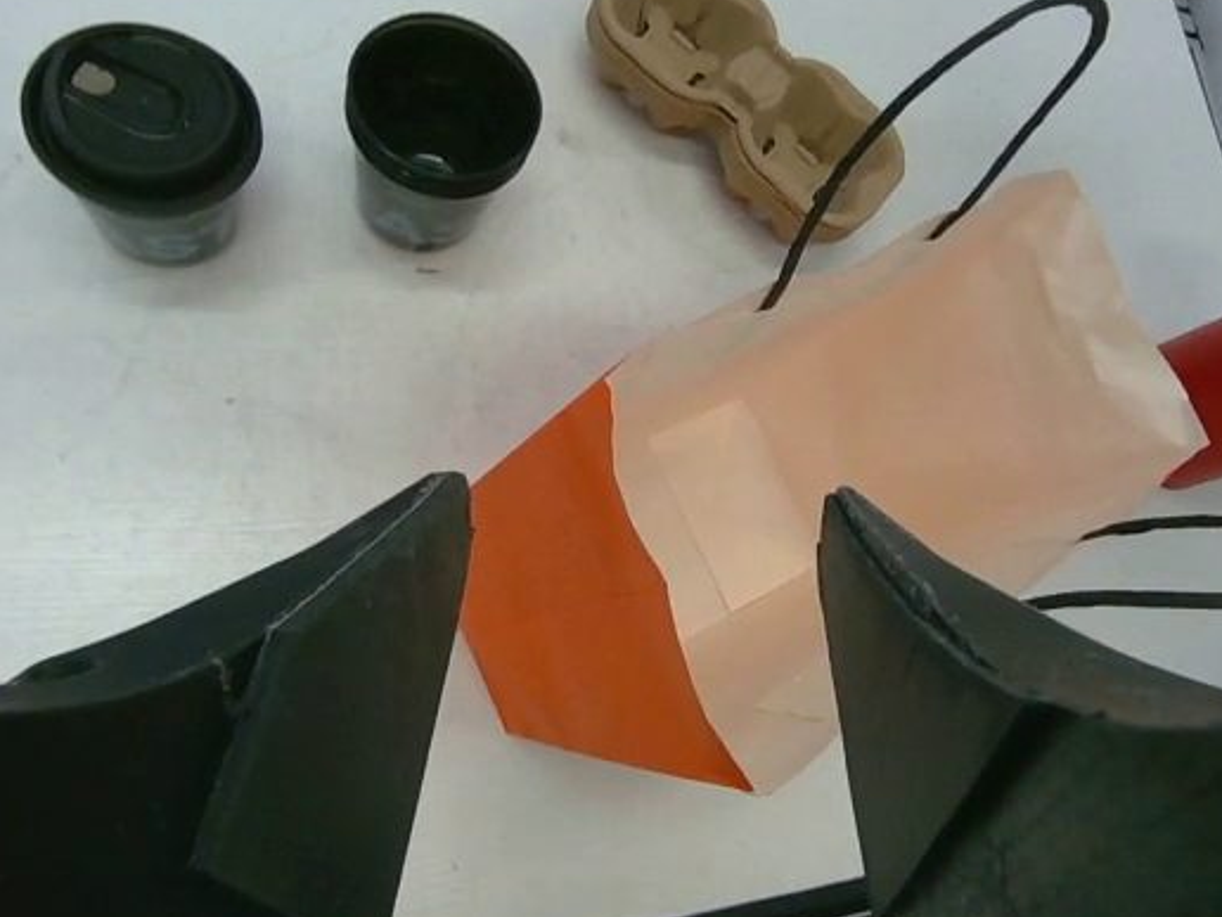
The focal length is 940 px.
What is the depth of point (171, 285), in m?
0.46
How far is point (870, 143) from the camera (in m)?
0.57
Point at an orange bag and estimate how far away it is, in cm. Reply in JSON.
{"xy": [969, 375], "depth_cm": 38.9}
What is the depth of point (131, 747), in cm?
6.0
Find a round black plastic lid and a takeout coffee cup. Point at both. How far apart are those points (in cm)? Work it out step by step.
Round black plastic lid: pixel (143, 119), depth ~ 38.0 cm
Takeout coffee cup: pixel (444, 98), depth ~ 47.7 cm
Gap across the image ~ 10.8 cm
Depth gap = 47.7 - 38.0 = 9.7 cm
Total distance = sqrt(gap across the image**2 + depth gap**2) = sqrt(10.8**2 + 9.7**2) = 14.5 cm
